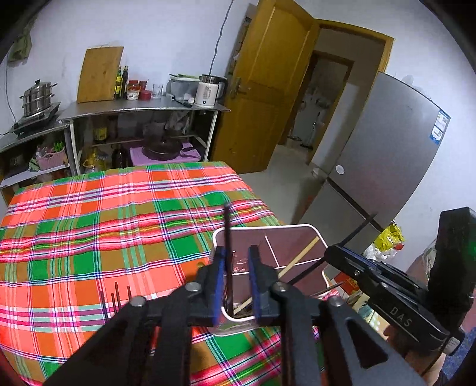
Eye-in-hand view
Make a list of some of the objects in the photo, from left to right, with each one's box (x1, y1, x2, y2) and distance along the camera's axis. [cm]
- dark glass bottle: [112, 145, 129, 168], 124.0 cm
- dark glass bottle: [114, 66, 121, 99], 94.0 cm
- dark glass bottle: [120, 66, 128, 99], 90.9 cm
- black frying pan: [142, 137, 195, 161], 117.9 cm
- white electric kettle: [194, 74, 228, 107], 102.7 cm
- wooden door: [212, 0, 319, 173], 117.9 cm

